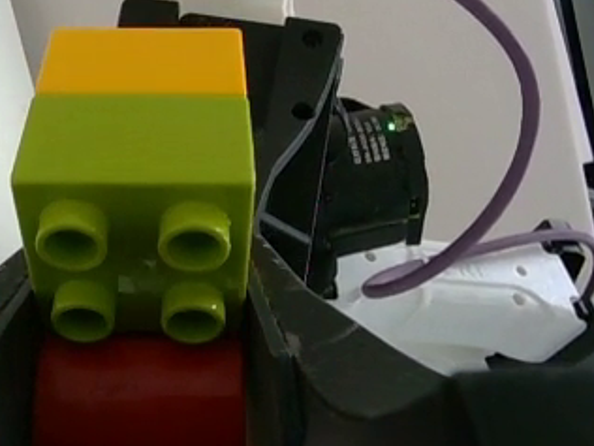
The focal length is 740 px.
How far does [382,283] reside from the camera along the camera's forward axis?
16.51 inches

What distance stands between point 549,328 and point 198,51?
0.400 meters

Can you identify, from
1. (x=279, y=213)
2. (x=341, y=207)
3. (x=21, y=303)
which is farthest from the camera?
(x=341, y=207)

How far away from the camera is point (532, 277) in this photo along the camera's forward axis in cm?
46.8

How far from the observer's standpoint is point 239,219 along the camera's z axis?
0.345ft

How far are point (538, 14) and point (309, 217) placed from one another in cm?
59.8

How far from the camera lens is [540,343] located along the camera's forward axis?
482 millimetres

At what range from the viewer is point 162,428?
0.365 feet

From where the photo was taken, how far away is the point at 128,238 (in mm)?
105

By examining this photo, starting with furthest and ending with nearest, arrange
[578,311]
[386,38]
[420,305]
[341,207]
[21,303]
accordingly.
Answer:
[386,38]
[578,311]
[420,305]
[341,207]
[21,303]

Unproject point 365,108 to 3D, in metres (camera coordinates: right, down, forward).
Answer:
(0.032, -0.054, 0.352)

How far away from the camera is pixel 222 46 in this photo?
4.81 inches

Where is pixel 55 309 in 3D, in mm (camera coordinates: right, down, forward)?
(-35, 13, 105)

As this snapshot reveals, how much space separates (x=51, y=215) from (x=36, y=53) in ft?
2.380

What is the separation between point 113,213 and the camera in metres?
0.102

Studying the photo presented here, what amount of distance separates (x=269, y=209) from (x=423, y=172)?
0.370ft

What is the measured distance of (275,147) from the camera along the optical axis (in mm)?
228

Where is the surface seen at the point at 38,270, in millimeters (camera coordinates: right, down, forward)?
(-38, 7, 105)

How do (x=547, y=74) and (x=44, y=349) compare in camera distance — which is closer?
(x=44, y=349)

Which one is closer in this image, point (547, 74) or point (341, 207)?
point (341, 207)

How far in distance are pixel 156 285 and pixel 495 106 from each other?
0.720m

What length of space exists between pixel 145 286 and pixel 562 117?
0.756 meters

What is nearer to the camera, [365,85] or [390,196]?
[390,196]
